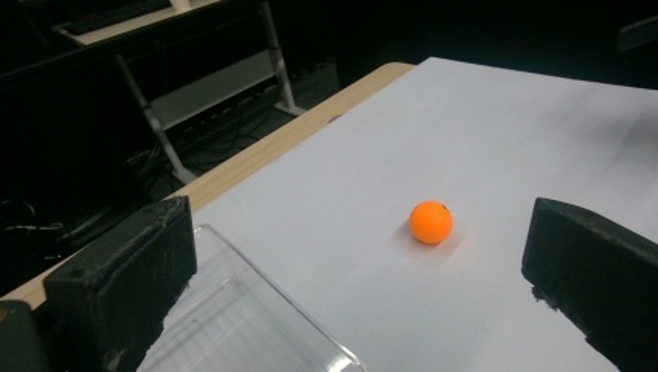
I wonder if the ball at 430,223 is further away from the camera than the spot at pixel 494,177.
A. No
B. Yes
A.
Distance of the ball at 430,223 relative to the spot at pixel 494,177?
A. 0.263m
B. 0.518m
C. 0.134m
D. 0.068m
C.
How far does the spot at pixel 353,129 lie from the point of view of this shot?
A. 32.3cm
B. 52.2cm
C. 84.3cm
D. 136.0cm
B.
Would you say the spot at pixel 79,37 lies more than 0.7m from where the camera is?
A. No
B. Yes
B.
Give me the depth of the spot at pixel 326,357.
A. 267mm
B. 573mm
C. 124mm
A.
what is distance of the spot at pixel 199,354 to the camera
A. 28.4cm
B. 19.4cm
A.
